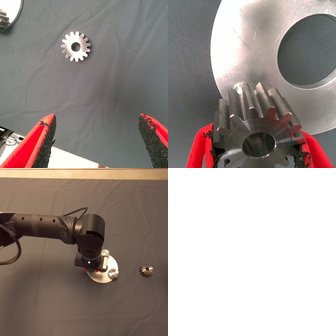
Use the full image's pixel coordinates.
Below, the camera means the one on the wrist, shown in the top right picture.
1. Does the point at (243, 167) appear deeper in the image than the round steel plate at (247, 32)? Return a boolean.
False
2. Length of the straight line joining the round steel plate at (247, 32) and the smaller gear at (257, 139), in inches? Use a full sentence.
A straight line from the round steel plate at (247, 32) to the smaller gear at (257, 139) would be 2.6 inches long.
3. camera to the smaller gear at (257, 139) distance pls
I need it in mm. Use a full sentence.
In this image, the depth of the smaller gear at (257, 139) is roughly 82 millimetres.
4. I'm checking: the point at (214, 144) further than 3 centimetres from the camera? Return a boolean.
True
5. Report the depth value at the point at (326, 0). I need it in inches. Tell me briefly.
The point at (326, 0) is at a depth of 4.6 inches.
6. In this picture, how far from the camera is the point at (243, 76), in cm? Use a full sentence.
Seen from the camera, the point at (243, 76) lies at a depth of 12.6 centimetres.
